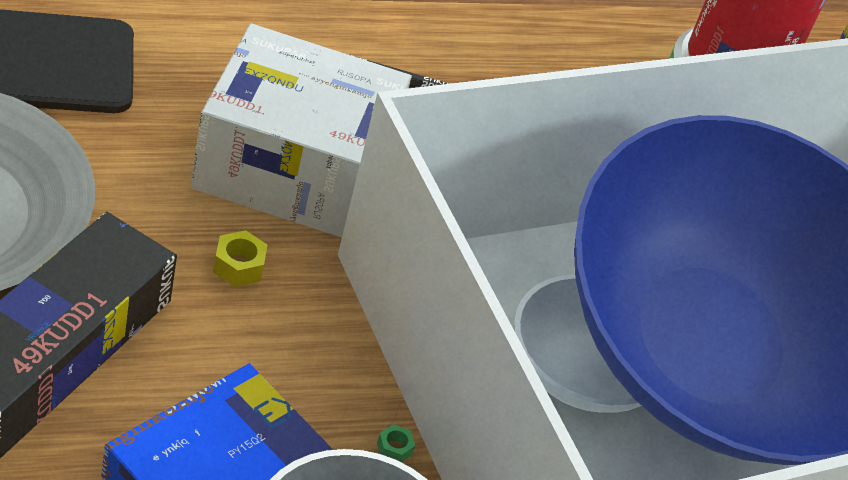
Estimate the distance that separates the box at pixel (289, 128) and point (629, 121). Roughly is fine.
about 0.19 meters
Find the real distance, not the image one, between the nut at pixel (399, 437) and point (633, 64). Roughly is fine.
about 0.23 meters
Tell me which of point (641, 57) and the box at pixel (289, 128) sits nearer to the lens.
the box at pixel (289, 128)
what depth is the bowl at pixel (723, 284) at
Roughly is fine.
about 0.88 meters
